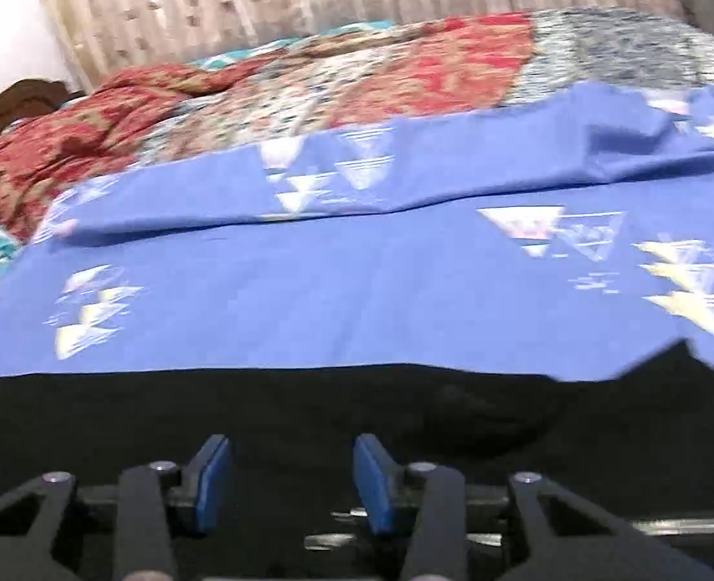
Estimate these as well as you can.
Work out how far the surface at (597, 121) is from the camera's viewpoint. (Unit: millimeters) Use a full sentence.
The camera is separated from the surface at (597, 121) by 474 mm.

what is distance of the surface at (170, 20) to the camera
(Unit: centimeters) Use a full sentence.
The distance between the lens and the surface at (170, 20) is 128.6 cm.

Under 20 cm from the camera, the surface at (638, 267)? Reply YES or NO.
NO

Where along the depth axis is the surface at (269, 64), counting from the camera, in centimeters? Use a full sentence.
The distance from the camera to the surface at (269, 64) is 109.2 cm.

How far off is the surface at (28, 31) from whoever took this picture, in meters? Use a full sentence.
The z-distance from the camera to the surface at (28, 31) is 1.187 m.

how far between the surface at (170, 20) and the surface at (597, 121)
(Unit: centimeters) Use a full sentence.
The 3D distance between the surface at (170, 20) and the surface at (597, 121) comes to 135.5 cm.

